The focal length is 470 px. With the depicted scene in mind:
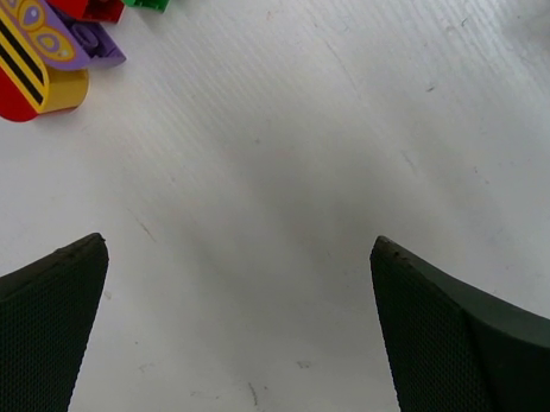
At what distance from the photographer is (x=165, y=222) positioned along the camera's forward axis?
247 millimetres

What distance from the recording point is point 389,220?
222 mm

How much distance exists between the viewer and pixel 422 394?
4.16 inches

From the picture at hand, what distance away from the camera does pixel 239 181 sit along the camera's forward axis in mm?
231

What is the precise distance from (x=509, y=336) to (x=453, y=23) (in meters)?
0.155

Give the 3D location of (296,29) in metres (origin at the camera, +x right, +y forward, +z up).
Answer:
(0.009, 0.203, 0.078)

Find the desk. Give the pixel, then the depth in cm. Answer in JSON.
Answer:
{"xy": [352, 116], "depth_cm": 21.1}

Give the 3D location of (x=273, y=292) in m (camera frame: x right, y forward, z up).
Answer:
(-0.001, 0.247, -0.046)

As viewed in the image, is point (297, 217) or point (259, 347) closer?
point (297, 217)

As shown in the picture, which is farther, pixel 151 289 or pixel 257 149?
pixel 151 289

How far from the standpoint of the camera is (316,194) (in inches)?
8.87

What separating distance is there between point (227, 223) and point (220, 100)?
0.206 ft

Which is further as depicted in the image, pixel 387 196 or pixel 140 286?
pixel 140 286

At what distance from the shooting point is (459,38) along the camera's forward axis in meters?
0.192

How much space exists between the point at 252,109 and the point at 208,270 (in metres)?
0.090

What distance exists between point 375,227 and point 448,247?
0.113 feet

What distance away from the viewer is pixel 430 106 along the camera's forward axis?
203mm

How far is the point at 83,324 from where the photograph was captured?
131 mm
